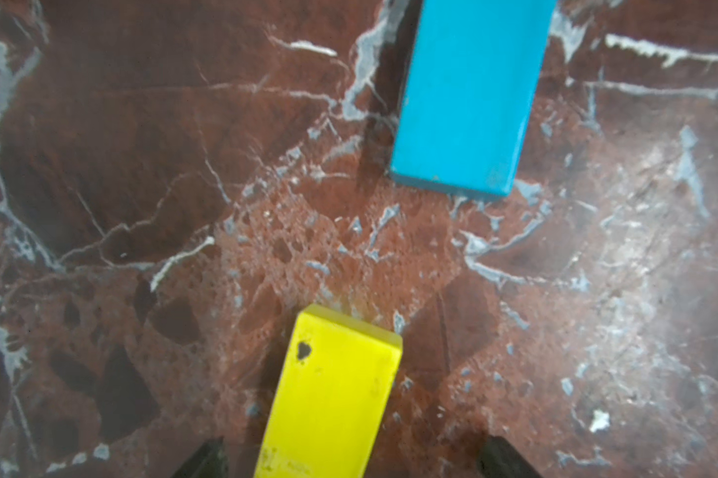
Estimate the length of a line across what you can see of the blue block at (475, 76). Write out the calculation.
Real size ≈ 2.9 cm
Edge pixels: (410, 63), (535, 89)
Size in the image = √((535 − 410)² + (89 − 63)²) = 128 px
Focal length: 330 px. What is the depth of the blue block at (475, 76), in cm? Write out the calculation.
Distance = focal length × real size ÷ size in the image = 330 × 2.9 ÷ 128 = 7.5 cm
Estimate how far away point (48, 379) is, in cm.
11.6
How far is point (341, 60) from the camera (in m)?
0.094
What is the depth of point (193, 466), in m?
0.083
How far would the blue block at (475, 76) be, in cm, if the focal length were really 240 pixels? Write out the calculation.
Distance = focal length × real size ÷ size in the image = 240 × 2.9 ÷ 128 = 5.4 cm
